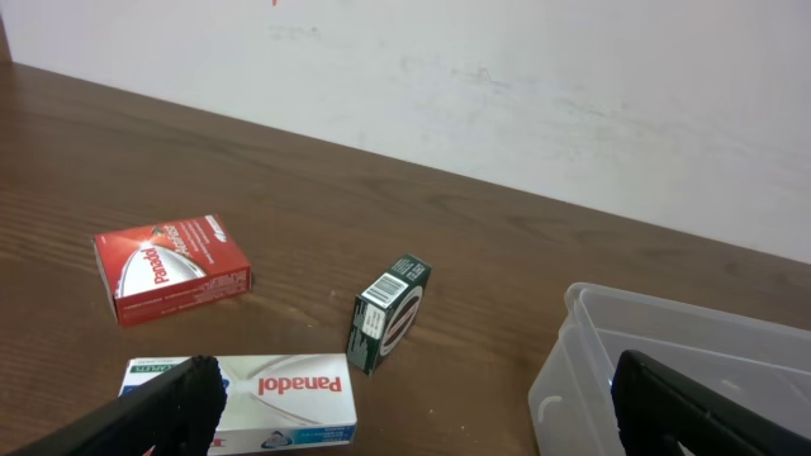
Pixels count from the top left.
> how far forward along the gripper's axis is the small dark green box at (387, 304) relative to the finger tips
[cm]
14.1 cm
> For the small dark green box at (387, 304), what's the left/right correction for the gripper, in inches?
left by 0.5 in
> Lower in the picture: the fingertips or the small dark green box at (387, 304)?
the fingertips
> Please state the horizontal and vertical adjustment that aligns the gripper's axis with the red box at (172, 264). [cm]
left by 16.6 cm, down by 7.7 cm
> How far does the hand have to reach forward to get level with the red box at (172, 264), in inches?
7.0 in
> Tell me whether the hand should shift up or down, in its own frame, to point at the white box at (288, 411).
down
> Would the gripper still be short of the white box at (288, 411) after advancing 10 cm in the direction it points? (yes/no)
no
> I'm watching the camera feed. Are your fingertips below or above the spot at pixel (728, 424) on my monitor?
above
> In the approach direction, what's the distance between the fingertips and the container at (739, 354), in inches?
5.7 in
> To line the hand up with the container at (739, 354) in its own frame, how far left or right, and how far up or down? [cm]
right by 23.0 cm, down by 13.1 cm
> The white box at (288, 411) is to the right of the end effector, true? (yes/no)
no
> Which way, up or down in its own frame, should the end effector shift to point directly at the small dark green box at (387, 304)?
down
